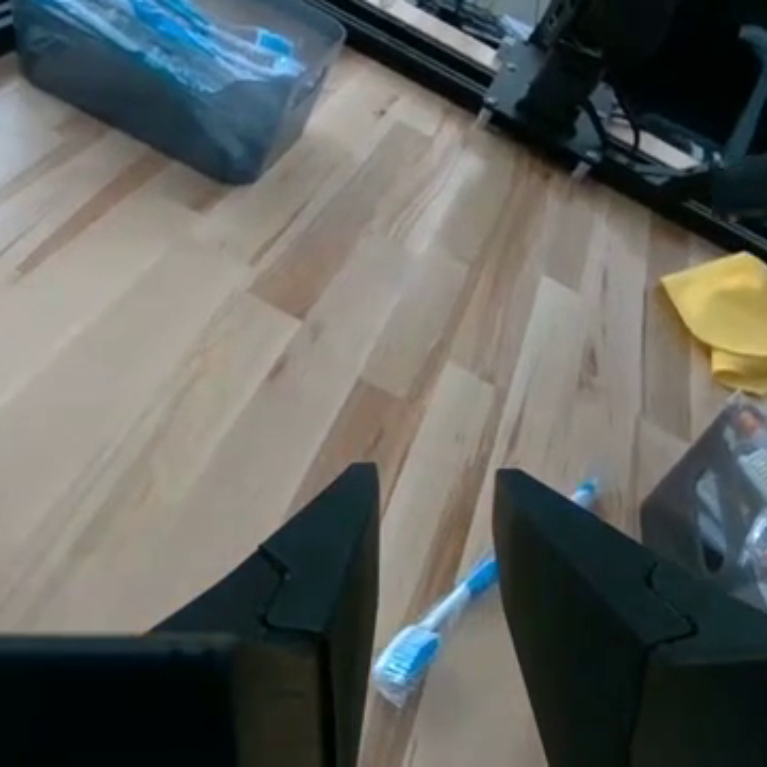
Q1. Is 9 centimeters more than the distance from the fingertips to the toothbrush at (405, 659)? (yes/no)
A1. no

